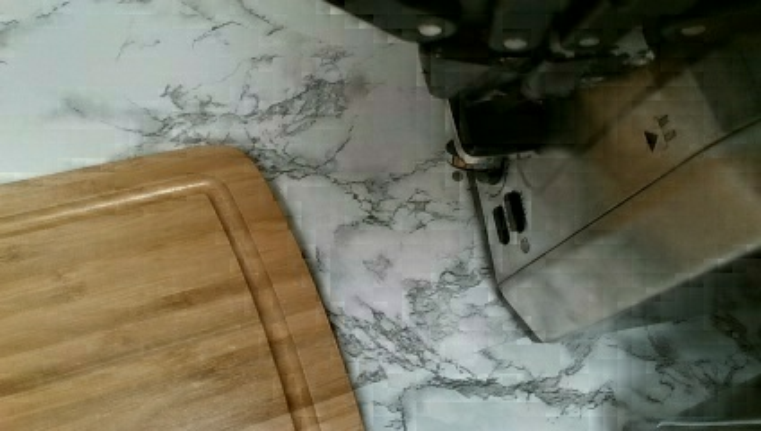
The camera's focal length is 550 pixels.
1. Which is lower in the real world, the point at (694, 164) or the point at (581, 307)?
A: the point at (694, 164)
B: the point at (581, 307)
B
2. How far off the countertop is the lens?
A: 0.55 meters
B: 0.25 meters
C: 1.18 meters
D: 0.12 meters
B
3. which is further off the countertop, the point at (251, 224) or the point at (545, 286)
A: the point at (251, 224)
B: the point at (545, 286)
B
